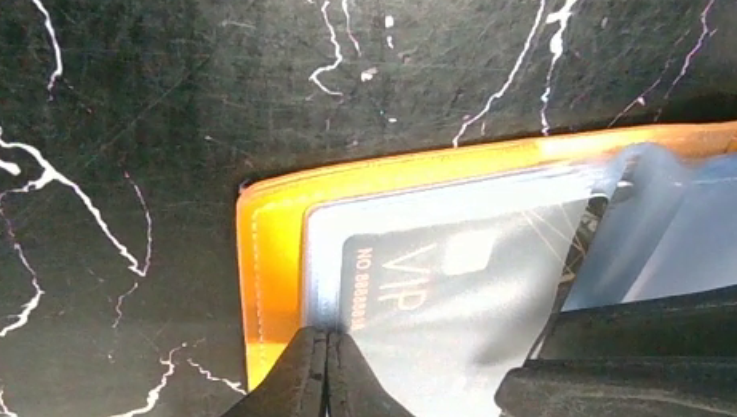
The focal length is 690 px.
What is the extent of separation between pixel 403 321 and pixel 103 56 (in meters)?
0.085

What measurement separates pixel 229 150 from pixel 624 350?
0.102 m

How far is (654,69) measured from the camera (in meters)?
0.131

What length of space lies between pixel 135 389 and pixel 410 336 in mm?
64

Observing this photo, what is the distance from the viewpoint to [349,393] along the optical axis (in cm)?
10.3

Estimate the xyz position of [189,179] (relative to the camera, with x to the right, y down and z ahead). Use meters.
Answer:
(-0.030, -0.005, 0.114)

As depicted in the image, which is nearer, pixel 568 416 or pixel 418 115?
pixel 418 115

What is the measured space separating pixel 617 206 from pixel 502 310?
34 mm

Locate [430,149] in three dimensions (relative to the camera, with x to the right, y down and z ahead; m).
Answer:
(0.011, -0.010, 0.127)

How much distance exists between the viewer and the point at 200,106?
105 millimetres

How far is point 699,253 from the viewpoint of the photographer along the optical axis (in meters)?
0.165

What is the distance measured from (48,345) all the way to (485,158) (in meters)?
0.093

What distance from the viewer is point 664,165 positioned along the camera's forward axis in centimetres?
14.3

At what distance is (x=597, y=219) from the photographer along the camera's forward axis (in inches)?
5.80

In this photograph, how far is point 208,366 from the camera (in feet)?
0.511

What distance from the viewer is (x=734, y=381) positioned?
12.4 centimetres

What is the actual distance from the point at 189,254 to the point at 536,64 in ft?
0.231

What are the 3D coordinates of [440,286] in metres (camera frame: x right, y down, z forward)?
(0.015, 0.017, 0.145)

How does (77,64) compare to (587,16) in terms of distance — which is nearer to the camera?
(77,64)

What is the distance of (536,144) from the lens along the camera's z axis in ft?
0.437

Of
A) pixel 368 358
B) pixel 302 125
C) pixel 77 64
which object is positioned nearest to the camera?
pixel 77 64

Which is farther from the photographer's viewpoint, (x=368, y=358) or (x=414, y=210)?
(x=368, y=358)

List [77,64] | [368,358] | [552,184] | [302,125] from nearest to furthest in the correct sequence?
1. [77,64]
2. [302,125]
3. [552,184]
4. [368,358]
